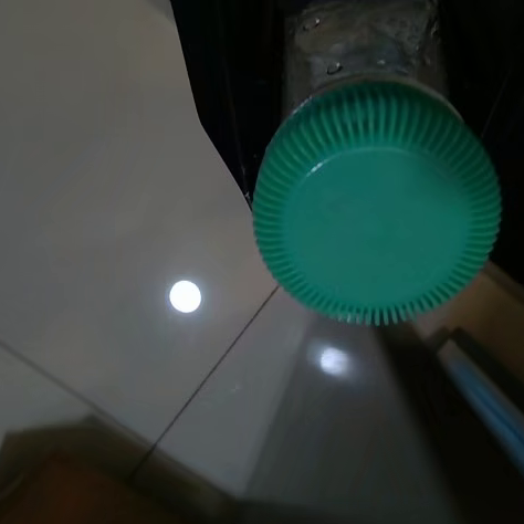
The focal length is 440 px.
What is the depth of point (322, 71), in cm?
7.1
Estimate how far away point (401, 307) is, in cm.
7.1
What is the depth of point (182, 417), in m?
0.693
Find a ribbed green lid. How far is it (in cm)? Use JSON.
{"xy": [376, 207], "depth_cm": 6.1}
